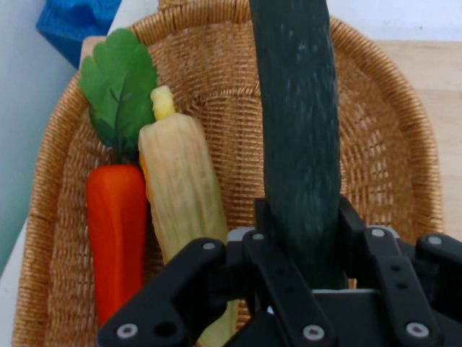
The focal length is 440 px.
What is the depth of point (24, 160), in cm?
58.9
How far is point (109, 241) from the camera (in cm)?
31.4
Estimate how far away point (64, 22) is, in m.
0.530
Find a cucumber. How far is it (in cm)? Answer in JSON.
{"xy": [299, 144], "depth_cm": 15.7}
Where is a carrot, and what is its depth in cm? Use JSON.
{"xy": [115, 231], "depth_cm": 31.2}
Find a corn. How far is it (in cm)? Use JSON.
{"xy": [182, 188], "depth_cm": 30.3}
